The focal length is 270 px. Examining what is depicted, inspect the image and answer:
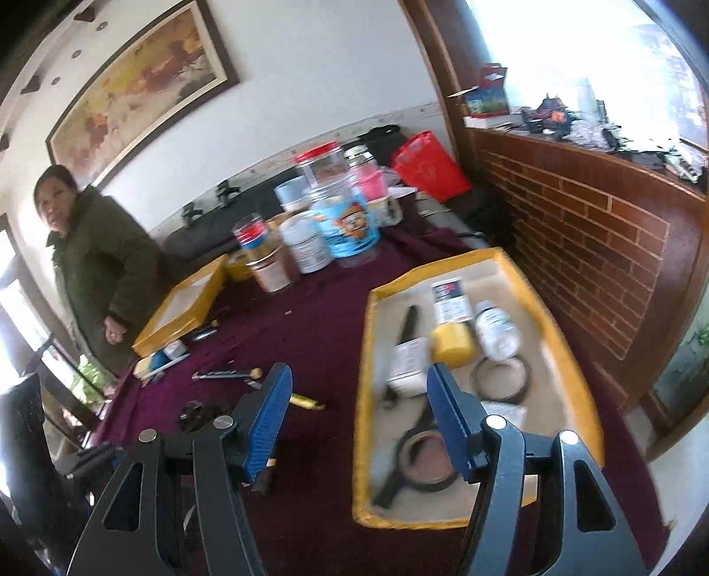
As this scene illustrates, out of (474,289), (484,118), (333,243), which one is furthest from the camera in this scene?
(484,118)

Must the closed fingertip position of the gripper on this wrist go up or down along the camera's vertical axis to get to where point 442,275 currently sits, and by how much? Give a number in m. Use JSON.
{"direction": "up", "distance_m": 0.068}

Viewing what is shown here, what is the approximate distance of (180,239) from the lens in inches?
59.18

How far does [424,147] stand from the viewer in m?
1.023

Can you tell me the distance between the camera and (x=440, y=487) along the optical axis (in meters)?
0.172

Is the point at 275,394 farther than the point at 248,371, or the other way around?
the point at 248,371

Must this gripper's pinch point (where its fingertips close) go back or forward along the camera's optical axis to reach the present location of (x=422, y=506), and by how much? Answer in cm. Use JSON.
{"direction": "forward", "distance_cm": 4.5}

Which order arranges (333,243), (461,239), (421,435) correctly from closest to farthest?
(421,435)
(461,239)
(333,243)

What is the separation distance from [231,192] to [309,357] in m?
1.547

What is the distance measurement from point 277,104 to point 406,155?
36.83 inches

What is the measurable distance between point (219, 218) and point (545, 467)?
1.763 metres

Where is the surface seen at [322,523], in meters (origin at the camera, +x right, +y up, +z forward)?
(-0.031, -0.205, 0.187)

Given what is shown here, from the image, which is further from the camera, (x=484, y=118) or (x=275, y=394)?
(x=484, y=118)

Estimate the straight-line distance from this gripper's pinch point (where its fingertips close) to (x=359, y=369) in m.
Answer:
0.198

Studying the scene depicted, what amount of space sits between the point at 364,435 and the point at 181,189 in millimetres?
1961

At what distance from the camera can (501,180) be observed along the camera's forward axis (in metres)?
0.993

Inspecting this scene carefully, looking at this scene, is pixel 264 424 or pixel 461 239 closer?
pixel 264 424

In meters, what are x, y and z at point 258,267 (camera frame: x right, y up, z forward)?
(-0.188, 0.062, 0.498)

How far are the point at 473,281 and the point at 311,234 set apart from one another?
0.310m

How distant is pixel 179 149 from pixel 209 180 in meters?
0.340

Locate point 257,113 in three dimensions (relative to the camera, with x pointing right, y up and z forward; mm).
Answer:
(-618, 1160, 1324)

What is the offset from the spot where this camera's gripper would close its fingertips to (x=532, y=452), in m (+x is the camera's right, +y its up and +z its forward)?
(0.054, -0.011, -0.067)

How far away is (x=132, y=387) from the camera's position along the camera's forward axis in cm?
45.1

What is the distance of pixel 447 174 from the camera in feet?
3.433

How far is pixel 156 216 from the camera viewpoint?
5.029 feet

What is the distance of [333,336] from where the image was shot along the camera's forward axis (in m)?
0.380

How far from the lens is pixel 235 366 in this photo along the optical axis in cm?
40.2
